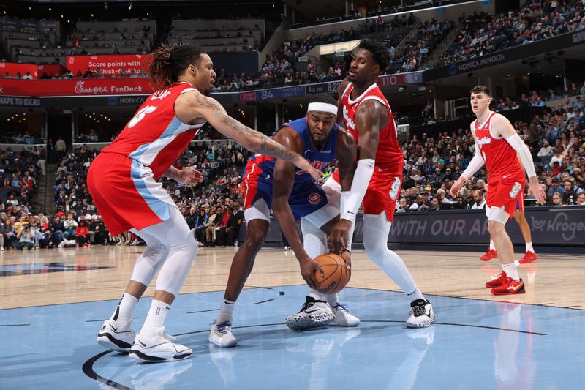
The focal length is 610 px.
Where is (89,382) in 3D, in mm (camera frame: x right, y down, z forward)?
(-1033, 953, 3125)

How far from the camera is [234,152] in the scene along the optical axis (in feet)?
102

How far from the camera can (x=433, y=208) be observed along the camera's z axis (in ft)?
48.1

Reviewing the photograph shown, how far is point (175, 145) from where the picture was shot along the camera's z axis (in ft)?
12.8

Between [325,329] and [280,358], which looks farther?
[325,329]

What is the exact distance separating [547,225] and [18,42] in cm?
3631

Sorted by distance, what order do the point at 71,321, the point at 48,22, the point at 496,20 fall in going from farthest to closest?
1. the point at 48,22
2. the point at 496,20
3. the point at 71,321

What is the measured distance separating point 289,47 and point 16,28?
17.9 meters

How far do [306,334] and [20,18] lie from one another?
42.7 metres

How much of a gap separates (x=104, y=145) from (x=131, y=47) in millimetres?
7733

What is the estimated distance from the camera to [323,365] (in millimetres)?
3359

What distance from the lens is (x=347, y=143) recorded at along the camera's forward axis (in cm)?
439

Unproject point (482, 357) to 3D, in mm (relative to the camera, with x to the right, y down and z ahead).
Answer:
(1052, 900, 3404)

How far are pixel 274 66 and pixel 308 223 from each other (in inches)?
1306

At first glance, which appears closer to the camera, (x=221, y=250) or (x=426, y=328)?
(x=426, y=328)

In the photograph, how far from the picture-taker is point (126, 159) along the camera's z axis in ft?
12.4

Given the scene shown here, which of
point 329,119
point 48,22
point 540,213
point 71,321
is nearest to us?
point 329,119

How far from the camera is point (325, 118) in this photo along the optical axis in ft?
13.9

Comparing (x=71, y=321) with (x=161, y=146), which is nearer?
(x=161, y=146)

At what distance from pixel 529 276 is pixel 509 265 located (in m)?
1.81

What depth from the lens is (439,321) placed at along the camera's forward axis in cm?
469

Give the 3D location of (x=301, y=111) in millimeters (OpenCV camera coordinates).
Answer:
(582, -5309, 39094)

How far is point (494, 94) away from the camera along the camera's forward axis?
3033 centimetres
